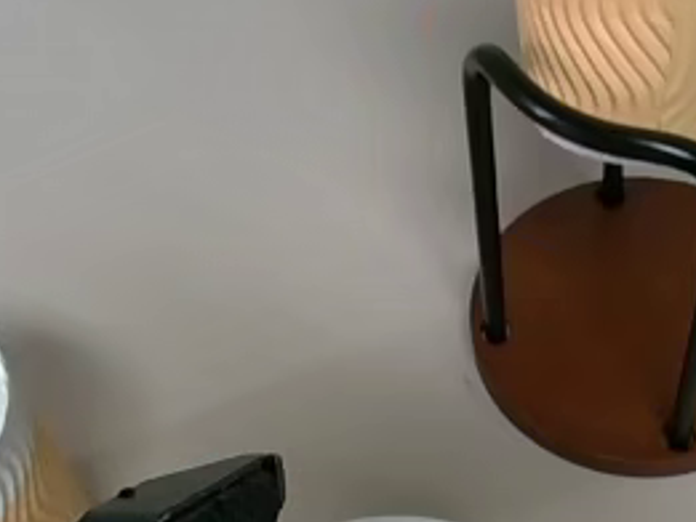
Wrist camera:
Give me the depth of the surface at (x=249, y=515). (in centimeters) Depth: 9.5 cm.
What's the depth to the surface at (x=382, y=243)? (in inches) 14.1 in.
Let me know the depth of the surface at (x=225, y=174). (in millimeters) The camera is 387 mm from the surface at (x=225, y=174).
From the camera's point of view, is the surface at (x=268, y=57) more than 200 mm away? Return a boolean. true
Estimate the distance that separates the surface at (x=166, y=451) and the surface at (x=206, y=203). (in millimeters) Roughly 95 mm.
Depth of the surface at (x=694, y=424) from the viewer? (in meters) About 0.278 m.
